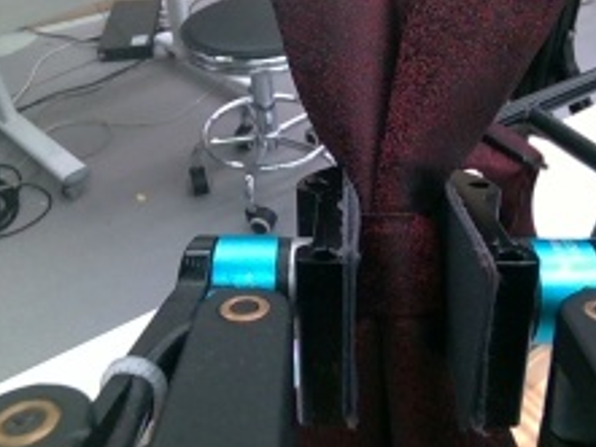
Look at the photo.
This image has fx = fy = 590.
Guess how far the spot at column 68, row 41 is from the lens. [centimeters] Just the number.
214.2

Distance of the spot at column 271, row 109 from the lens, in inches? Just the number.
54.1

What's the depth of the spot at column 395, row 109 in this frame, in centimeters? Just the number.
9.0

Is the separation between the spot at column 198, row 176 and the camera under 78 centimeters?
No.

